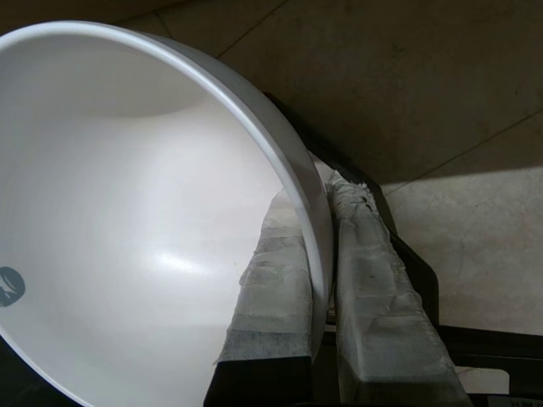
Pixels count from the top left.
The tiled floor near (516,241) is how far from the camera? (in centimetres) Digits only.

61.1

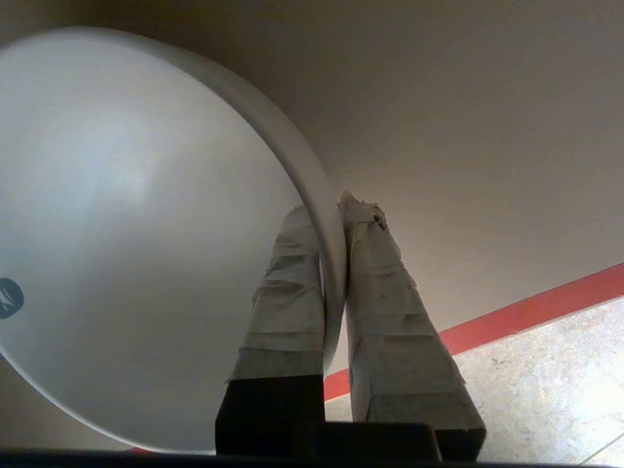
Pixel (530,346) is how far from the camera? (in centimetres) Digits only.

60.4

